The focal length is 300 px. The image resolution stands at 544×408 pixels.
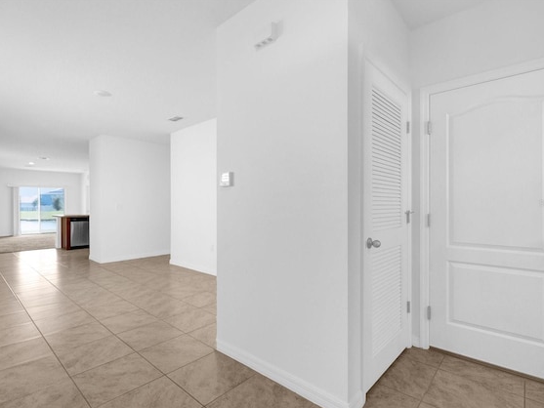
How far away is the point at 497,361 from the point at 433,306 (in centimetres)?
52

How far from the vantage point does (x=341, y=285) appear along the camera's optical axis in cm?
173

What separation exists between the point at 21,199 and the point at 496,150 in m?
15.5

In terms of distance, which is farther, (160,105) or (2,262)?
(2,262)

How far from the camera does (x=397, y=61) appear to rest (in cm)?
236

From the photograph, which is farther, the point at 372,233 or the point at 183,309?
the point at 183,309

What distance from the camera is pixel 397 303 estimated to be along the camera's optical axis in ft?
7.65

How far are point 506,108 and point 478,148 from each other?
1.04 feet

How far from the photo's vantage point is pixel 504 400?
1884 mm

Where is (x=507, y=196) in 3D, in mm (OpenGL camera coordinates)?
(1699, 53, -2210)

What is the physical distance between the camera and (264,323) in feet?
7.00

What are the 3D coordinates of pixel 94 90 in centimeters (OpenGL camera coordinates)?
(-230, 147, -379)

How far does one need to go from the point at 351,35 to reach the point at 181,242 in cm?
518

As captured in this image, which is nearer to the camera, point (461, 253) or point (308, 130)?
point (308, 130)

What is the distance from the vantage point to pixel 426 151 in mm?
2539

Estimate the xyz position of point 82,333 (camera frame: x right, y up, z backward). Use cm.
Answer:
(-181, -124, -280)

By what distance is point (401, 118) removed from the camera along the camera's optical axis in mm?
2418

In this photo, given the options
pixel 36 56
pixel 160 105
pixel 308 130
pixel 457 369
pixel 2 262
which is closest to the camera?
pixel 308 130

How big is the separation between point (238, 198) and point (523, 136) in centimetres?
208

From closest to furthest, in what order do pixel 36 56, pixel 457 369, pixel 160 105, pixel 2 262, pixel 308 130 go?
pixel 308 130 → pixel 457 369 → pixel 36 56 → pixel 160 105 → pixel 2 262

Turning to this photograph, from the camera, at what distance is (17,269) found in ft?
18.7

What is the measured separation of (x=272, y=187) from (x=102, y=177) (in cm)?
553

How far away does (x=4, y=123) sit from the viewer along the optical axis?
17.1 feet
